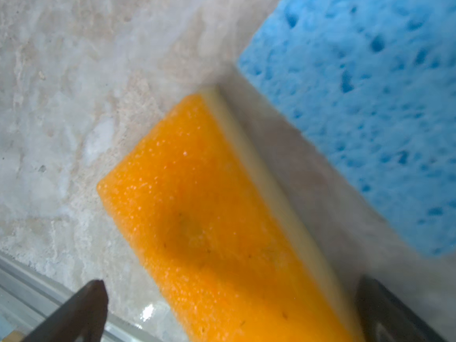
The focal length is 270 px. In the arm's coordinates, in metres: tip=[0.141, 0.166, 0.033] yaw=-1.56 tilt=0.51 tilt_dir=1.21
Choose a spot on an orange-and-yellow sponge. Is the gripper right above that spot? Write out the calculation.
Orange-and-yellow sponge: at (213, 230)
Where the gripper would land: (228, 294)
Error right in the image ≈ -0.006 m
Error up in the image ≈ 0.022 m
Image right, in the arm's axes = (cos(yaw), sin(yaw)) = (cos(-1.56), sin(-1.56)) = (0.011, -1.000)
Image up, in the arm's axes = (-sin(yaw), cos(yaw)) = (1.000, 0.011)
Move = error right × image right + error up × image up = -0.006 × (0.011, -1.000) + 0.022 × (1.000, 0.011) = (0.022, 0.006) m
New position = tip + move = (0.141, 0.166) + (0.022, 0.006) = (0.163, 0.172) m
Distance to move = √(0.022² + 0.006²) = 0.023 m
Lined up (within 0.02 m)? 0.023 ≥ 0.02, so no
